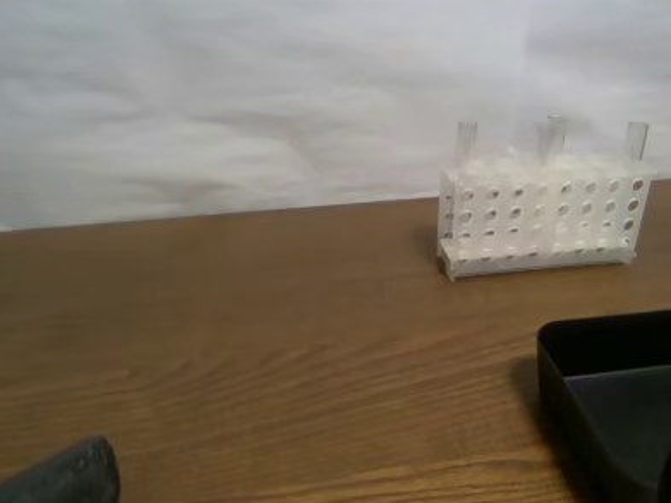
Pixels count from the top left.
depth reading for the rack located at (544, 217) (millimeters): 472
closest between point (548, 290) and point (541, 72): point (548, 290)
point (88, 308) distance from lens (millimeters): 484
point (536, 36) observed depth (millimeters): 584
